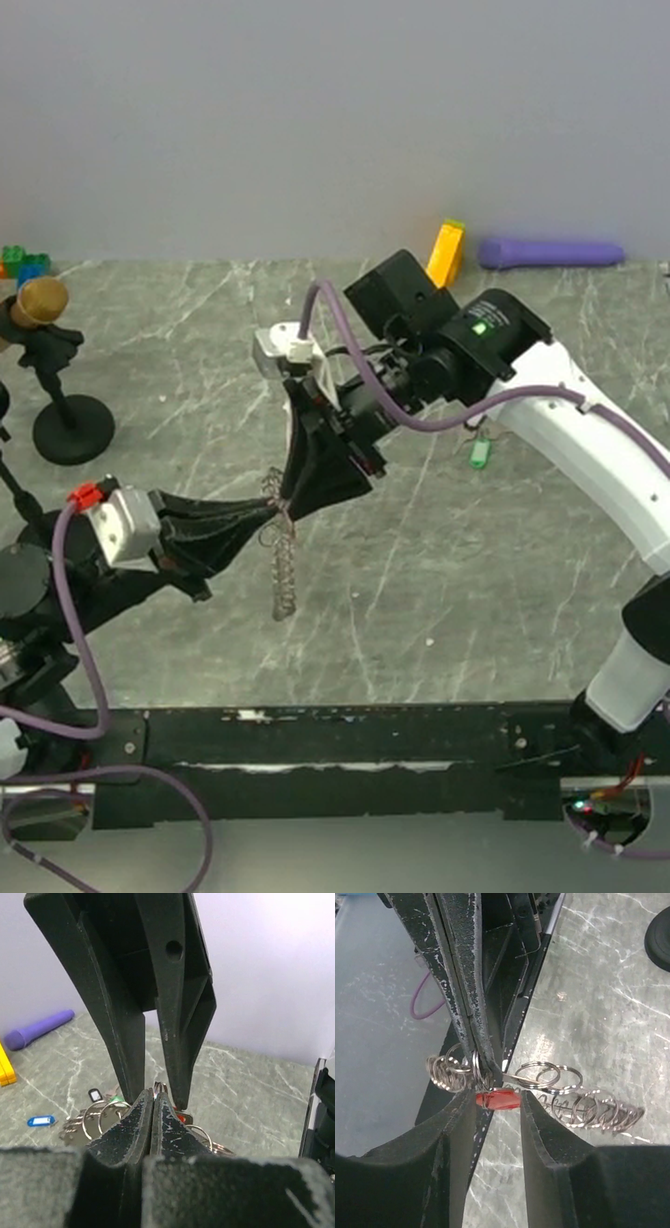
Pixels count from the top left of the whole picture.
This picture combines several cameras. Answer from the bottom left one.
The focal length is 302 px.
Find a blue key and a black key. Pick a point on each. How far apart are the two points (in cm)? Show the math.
Blue key: pixel (41, 1120), depth ~ 55.2 cm
Black key: pixel (94, 1095), depth ~ 61.5 cm
Gap across the image ~ 9.2 cm
Depth gap = 61.5 - 55.2 = 6.3 cm
Total distance = sqrt(gap across the image**2 + depth gap**2) = sqrt(9.2**2 + 6.3**2) = 11.2 cm
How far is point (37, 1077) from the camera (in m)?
0.67
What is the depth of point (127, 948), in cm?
16.7
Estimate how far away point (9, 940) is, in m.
0.69
